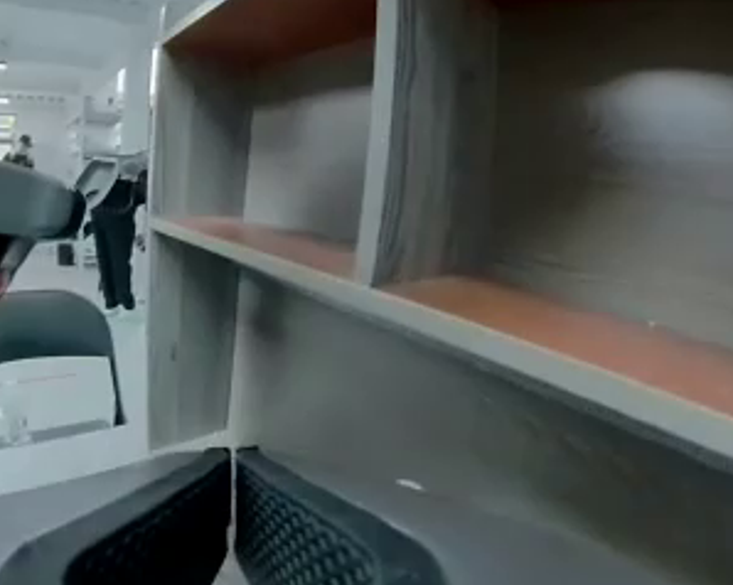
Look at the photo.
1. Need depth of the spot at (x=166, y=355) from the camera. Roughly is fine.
17 inches
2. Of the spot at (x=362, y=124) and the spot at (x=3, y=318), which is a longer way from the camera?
the spot at (x=3, y=318)
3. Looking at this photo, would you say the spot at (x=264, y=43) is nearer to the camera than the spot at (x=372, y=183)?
no
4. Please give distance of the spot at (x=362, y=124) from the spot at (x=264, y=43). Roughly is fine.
5 inches
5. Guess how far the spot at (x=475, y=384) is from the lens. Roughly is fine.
12 inches
